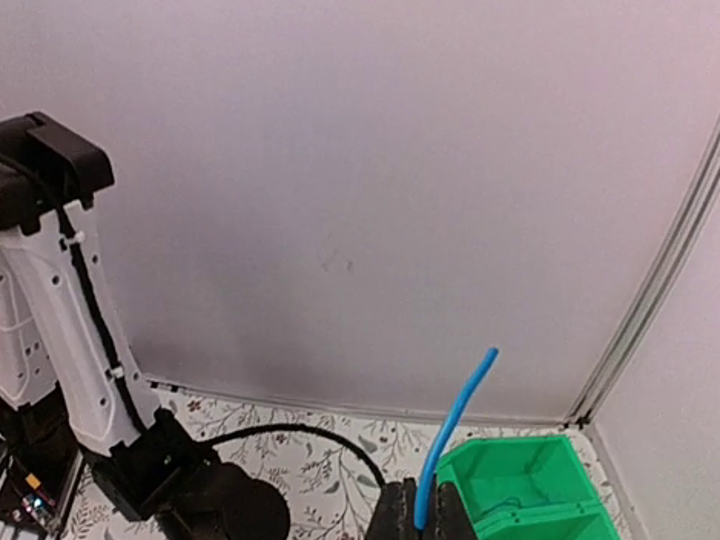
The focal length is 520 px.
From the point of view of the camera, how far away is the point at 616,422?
737 mm

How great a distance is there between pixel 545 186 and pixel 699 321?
28.4 cm

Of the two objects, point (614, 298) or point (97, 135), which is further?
point (614, 298)

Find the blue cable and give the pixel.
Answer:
(452,421)

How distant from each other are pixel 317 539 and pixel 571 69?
60.3 cm

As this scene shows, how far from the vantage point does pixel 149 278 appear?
0.658 meters

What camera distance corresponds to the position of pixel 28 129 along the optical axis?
1.003 ft

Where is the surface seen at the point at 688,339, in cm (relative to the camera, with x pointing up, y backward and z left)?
(-10.2, -60.8, -44.2)

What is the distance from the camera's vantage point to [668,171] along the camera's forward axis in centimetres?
59.5

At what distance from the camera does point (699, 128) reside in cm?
56.2

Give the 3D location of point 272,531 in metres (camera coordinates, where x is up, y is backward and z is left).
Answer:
(-0.189, -0.345, 0.066)

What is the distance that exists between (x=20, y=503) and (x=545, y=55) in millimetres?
762

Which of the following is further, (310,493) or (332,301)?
(332,301)

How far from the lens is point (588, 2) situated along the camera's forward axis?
1.582 ft

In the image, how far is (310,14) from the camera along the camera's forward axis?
49.3 cm

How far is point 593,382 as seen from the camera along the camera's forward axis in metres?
0.782

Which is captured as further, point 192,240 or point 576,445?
point 576,445

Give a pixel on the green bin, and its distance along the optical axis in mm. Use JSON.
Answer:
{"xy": [544, 517], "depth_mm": 516}

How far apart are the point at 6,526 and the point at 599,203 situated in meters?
0.805
